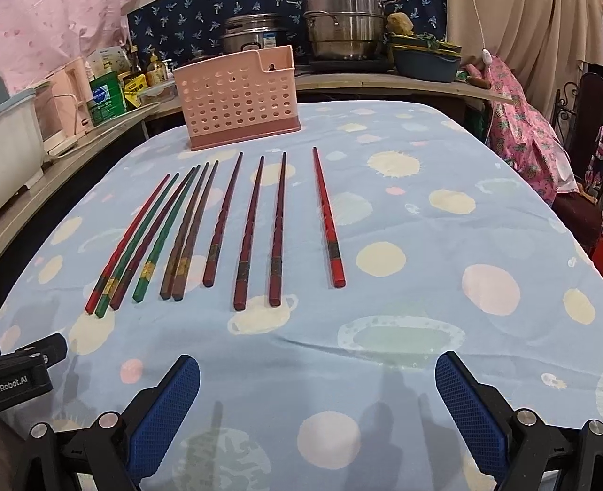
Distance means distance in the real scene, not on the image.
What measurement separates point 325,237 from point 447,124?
14.90 inches

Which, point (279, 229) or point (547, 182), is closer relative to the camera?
point (279, 229)

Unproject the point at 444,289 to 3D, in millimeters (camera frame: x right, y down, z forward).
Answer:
(92, 27, 171)

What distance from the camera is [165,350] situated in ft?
0.53

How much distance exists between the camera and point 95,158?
0.48 metres

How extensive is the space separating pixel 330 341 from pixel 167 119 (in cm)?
84.9

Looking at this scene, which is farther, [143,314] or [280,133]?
[280,133]

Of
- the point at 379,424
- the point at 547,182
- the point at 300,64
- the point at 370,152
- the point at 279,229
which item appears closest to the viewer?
the point at 379,424

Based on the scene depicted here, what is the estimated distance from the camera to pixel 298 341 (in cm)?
15.8

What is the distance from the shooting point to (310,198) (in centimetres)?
27.4

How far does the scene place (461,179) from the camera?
0.912ft

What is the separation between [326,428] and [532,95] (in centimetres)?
154.9

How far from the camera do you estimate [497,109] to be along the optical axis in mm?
748

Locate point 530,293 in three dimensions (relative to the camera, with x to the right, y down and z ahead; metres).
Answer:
(0.161, 0.029, 0.156)

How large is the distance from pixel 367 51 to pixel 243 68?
0.66m

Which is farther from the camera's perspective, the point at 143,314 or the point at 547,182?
the point at 547,182

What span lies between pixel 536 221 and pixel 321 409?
0.848 ft

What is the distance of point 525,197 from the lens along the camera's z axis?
247 millimetres

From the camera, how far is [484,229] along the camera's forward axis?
0.698ft

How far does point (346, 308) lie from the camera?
17.2 centimetres

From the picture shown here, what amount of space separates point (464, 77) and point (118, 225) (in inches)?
47.35

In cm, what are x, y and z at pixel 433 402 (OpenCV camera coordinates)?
(6.5, 7.7, 11.8)

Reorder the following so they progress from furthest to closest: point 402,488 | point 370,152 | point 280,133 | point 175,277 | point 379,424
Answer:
point 280,133 > point 370,152 > point 175,277 > point 379,424 > point 402,488
